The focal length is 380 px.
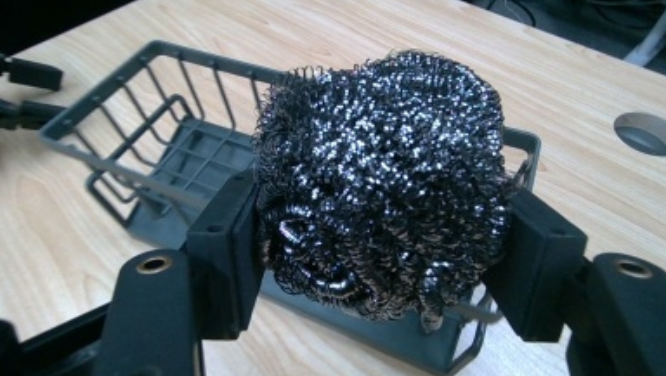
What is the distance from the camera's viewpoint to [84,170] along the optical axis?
314 millimetres

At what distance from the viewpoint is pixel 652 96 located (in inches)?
12.76

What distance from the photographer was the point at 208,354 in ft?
0.724

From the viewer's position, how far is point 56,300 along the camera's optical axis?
9.75 inches

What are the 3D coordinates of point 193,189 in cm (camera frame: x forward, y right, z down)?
(25.8, -9.5, 0.1)

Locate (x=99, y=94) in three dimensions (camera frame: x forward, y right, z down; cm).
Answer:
(21.2, -13.1, -5.3)

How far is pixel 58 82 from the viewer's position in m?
0.373

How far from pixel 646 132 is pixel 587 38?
143.9cm

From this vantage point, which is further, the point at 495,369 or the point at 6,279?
the point at 6,279

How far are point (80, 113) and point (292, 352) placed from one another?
17.7cm

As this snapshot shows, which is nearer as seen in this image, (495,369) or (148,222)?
(495,369)

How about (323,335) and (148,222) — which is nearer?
(323,335)

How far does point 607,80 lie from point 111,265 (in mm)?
439

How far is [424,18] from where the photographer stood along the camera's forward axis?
16.44 inches

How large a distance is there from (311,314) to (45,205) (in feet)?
0.760

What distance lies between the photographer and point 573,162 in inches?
11.33

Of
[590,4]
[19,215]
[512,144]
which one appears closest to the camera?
[512,144]

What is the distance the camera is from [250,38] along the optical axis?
0.413m

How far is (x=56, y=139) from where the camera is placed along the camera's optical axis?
19.8cm

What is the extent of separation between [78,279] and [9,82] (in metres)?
0.232

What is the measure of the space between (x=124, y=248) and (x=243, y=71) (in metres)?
0.152

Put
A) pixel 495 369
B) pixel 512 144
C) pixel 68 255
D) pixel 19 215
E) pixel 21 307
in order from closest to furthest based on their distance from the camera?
pixel 512 144 < pixel 495 369 < pixel 21 307 < pixel 68 255 < pixel 19 215

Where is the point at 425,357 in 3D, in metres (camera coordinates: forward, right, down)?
(0.200, 0.049, 0.090)
